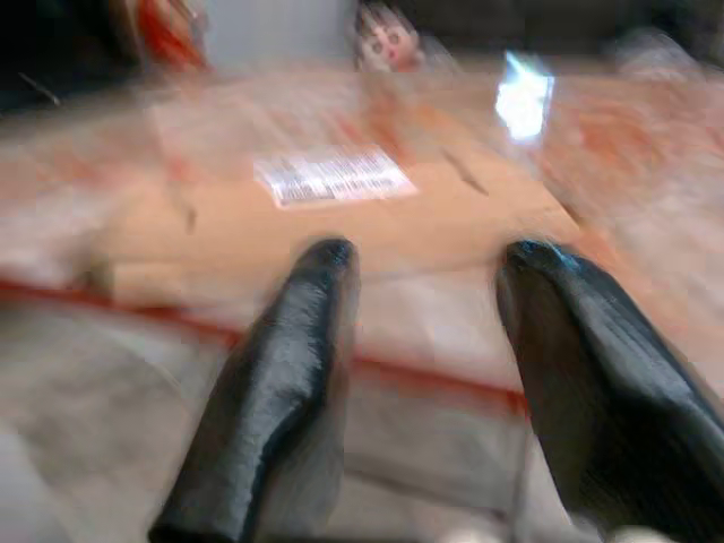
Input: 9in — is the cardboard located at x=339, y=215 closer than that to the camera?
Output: no
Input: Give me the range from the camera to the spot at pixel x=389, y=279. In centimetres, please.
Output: 24.6cm
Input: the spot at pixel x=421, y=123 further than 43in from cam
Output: no
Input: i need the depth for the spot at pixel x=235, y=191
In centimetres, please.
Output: 32.6cm
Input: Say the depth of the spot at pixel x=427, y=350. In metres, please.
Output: 0.213m
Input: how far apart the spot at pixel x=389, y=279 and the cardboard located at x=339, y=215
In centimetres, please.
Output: 6.9cm
